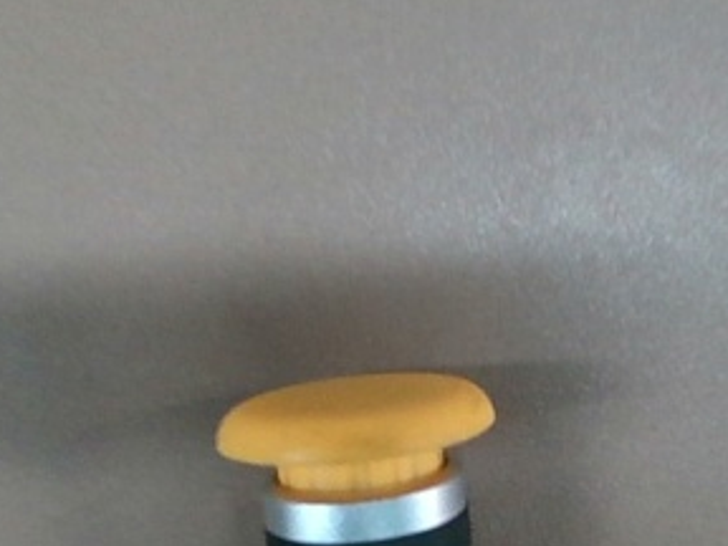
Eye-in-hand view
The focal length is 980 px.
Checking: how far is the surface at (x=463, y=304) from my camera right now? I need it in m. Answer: Roughly 0.160 metres.
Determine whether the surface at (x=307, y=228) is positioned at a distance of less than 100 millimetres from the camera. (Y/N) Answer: N.
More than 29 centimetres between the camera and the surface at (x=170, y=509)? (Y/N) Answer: N.
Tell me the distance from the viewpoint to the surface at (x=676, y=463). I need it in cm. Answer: Roughly 15.7 centimetres.
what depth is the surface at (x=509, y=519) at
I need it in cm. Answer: Roughly 15.9 centimetres.
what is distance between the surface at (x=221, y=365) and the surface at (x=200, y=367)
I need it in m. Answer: Roughly 0.003 metres.
